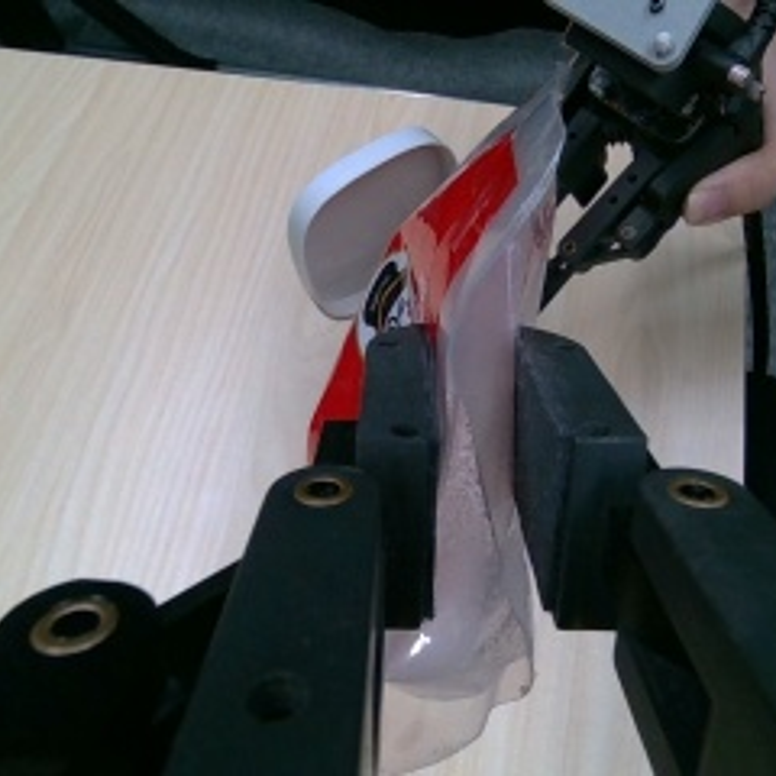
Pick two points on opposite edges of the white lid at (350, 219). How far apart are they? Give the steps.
Real span ≈ 7.3 cm
Opposite edges: (304, 287), (414, 127)
Span in the image = √((414 - 304)² + (287 - 127)²) = 194 px
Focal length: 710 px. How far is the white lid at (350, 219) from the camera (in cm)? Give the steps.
Depth = focal length · real span / span in the image = 710 · 7.3 / 194 = 26.7 cm
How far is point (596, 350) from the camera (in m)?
0.418
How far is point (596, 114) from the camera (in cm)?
25.9
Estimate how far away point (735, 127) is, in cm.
23.3
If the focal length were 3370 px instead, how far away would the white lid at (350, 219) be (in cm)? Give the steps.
Depth = focal length · real span / span in the image = 3370 · 7.3 / 194 = 126.8 cm
